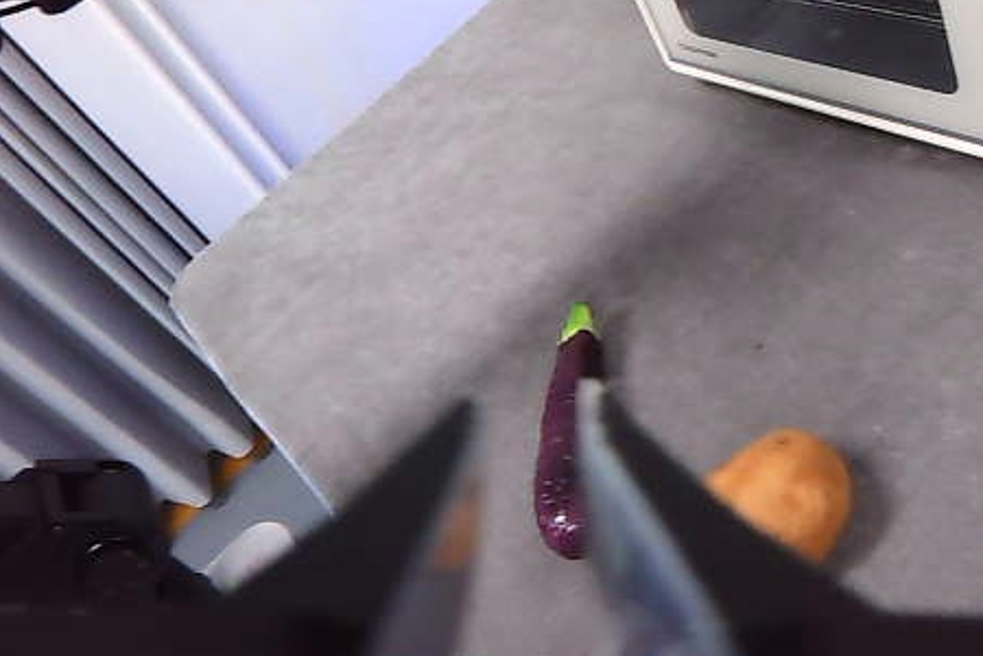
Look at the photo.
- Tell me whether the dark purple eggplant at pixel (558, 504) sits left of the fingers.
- nope
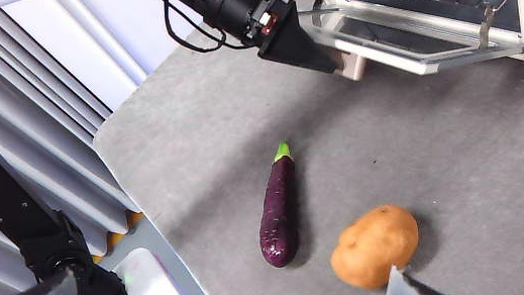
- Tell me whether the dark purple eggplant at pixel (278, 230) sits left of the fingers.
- nope
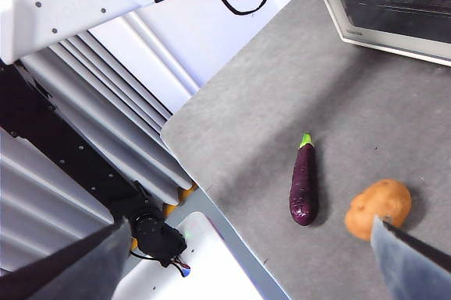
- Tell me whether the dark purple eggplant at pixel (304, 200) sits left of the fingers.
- nope
